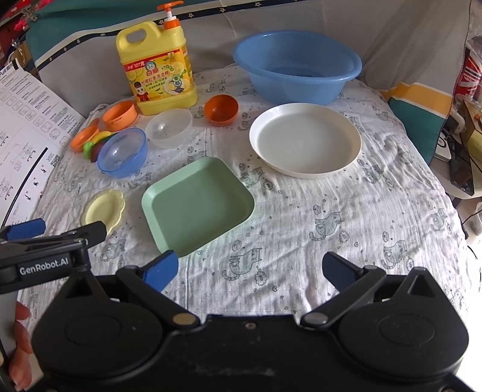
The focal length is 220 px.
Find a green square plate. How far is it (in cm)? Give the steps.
Position in the image: (199, 202)
Edge pixels: (150, 230), (238, 179)
Apparent size = √((238 - 150)² + (230 - 179)²) = 102 px
Real size ≈ 14.5 cm
Distance = focal length × real size / apparent size = 220 × 14.5 / 102 = 31.3 cm
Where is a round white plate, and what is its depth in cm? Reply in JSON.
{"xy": [303, 140], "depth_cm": 36.5}
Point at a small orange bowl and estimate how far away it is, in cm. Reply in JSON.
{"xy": [221, 109], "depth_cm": 41.4}
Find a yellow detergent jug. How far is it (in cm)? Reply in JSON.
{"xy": [156, 63], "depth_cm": 37.0}
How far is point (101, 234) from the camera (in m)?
0.157
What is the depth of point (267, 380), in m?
0.036
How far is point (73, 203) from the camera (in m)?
0.345
